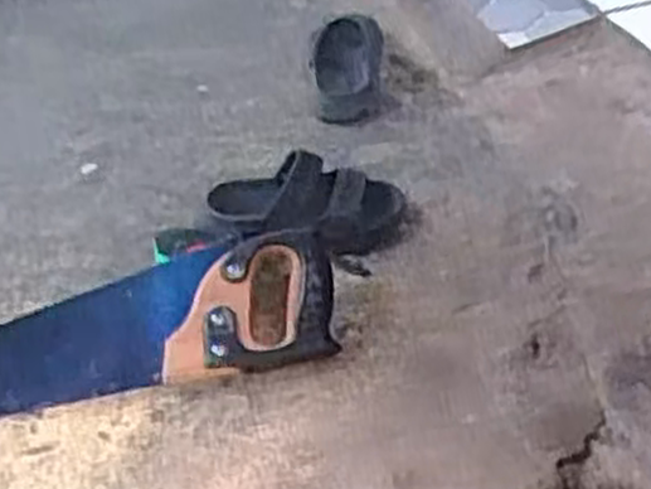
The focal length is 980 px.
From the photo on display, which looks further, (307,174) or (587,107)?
(587,107)

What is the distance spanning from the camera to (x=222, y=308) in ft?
2.581

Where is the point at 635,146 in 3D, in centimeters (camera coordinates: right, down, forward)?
(31.0, -9.8, 95.1)

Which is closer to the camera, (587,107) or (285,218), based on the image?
(285,218)

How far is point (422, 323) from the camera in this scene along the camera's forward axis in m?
0.814

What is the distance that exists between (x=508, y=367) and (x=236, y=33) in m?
0.644

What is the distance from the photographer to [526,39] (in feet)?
3.647

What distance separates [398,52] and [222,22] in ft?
0.823

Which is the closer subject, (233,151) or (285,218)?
(285,218)

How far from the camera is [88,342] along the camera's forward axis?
0.801m

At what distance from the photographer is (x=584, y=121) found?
39.52 inches

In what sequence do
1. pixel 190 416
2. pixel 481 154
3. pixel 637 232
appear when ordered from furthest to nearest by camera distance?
pixel 481 154
pixel 637 232
pixel 190 416

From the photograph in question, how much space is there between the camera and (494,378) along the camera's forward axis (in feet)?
2.487

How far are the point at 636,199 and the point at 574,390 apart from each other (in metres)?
0.242

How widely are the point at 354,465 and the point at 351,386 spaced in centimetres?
7.5

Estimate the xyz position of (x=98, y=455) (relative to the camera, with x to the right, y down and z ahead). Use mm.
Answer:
(-166, 156, 742)

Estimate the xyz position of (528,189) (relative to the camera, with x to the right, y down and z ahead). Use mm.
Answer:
(197, -53, 935)

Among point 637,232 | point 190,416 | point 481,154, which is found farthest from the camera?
point 481,154

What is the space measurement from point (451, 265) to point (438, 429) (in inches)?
7.28

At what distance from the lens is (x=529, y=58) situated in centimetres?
110.1

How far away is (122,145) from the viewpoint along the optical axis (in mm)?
1057

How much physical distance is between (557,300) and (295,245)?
226 mm

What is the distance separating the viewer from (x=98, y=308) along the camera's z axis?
81.2cm
